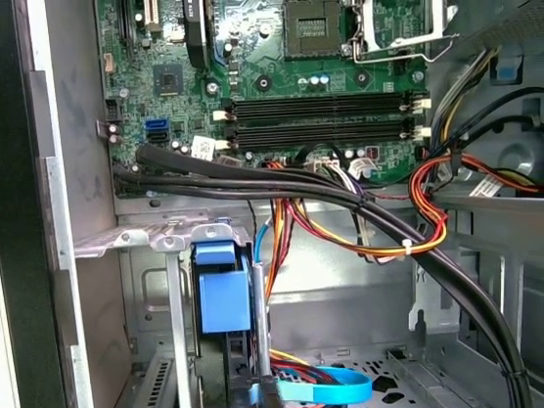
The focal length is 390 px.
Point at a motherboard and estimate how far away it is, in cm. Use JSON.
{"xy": [232, 82], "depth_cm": 29.0}
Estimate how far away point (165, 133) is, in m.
0.289
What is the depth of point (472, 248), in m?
0.255
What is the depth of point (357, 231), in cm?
26.0
